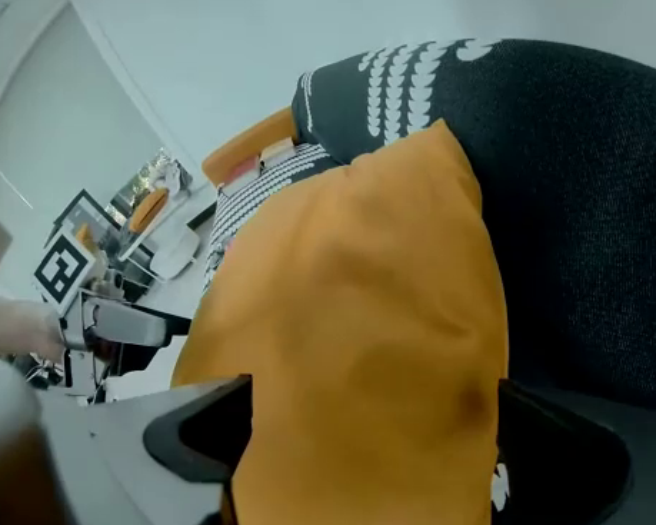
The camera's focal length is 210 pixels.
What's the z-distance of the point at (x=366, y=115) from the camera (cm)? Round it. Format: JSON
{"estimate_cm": 39}
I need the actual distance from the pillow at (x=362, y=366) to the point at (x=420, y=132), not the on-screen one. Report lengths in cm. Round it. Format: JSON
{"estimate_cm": 25}
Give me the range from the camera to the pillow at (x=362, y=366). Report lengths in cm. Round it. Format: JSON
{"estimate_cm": 12}
